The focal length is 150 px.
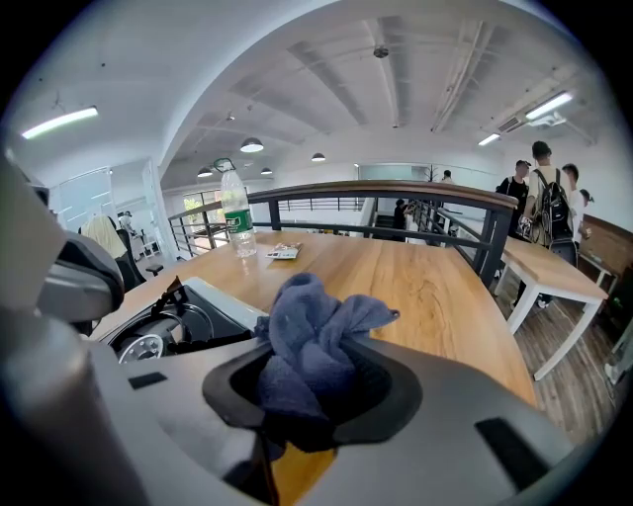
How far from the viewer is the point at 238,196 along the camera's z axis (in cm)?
42.9

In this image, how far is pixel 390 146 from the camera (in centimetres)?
397.7

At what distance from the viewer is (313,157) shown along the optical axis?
15.391 feet

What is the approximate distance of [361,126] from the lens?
3929 mm

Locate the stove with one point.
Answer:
(167,325)

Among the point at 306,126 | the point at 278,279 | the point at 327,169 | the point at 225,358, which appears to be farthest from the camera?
the point at 327,169

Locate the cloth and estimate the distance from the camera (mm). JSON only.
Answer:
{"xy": [311, 340], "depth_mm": 82}

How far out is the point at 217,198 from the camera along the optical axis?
4.75 meters

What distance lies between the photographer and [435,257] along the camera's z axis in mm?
400

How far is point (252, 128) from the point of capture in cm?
331.1

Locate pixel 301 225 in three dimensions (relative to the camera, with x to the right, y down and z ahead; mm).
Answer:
(-98, -205, 919)

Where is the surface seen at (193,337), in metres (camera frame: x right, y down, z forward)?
(-0.120, 0.077, 0.110)

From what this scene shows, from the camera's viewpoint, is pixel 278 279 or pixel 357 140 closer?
pixel 278 279

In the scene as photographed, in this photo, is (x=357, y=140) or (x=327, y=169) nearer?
(x=357, y=140)

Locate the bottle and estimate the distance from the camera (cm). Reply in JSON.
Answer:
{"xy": [234, 228], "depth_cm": 45.1}

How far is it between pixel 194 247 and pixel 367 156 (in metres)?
5.72

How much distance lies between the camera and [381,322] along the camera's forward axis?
11.2 centimetres

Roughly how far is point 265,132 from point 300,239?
5150mm

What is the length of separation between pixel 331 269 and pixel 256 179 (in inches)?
262.98

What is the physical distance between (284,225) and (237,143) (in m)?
5.19
